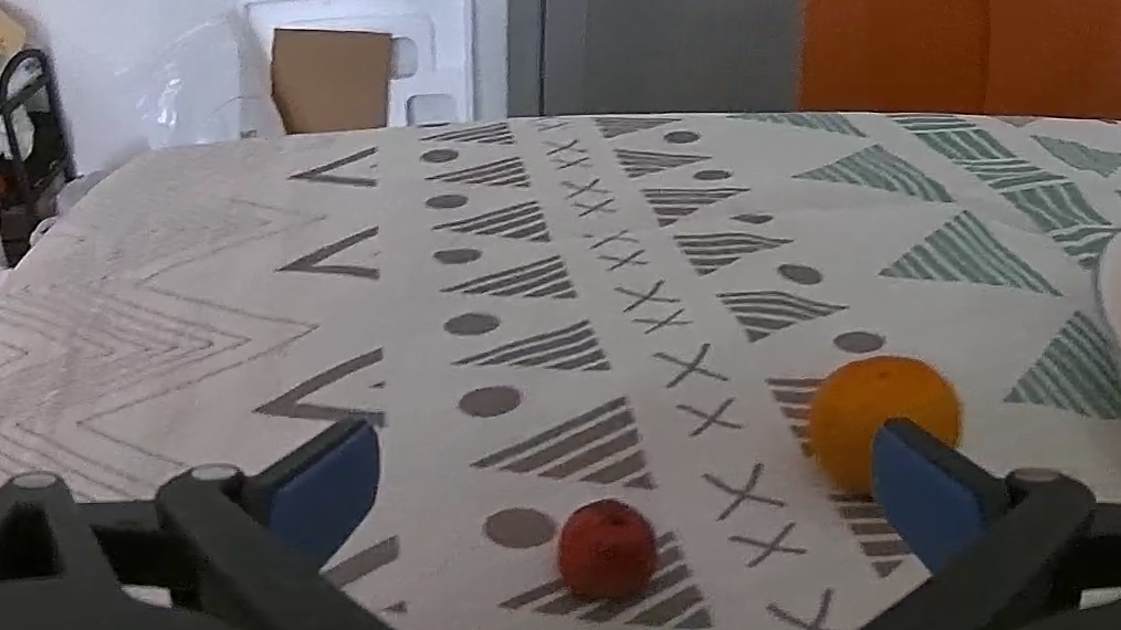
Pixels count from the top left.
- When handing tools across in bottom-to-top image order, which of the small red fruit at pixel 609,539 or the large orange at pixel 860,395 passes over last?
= the large orange
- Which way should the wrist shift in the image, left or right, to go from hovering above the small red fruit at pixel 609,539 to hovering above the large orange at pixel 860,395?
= right
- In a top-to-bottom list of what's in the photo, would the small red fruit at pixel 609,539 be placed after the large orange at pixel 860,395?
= yes
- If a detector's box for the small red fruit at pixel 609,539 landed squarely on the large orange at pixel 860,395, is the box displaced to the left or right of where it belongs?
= right
